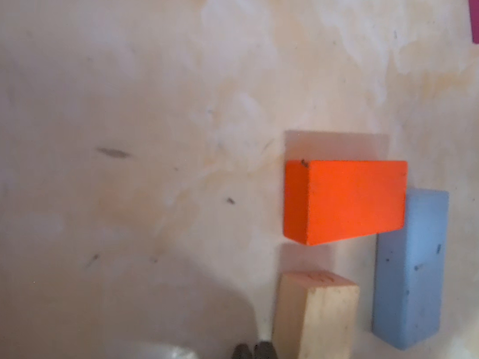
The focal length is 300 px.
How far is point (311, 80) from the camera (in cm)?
10.1
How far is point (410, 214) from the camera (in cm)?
11.5
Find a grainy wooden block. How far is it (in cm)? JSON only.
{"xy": [316, 297], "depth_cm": 9.2}
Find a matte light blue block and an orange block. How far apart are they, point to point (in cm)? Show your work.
Matte light blue block: at (411, 250), depth ≈ 11.7 cm
Orange block: at (343, 198), depth ≈ 9.7 cm
Offset across the image ≈ 3.8 cm
Depth offset = 11.7 - 9.7 = 2.0 cm
Distance = sqrt(offset across the image^2 + depth offset^2) = sqrt(3.8^2 + 2.0^2) = 4.3 cm
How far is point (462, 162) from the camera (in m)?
0.161
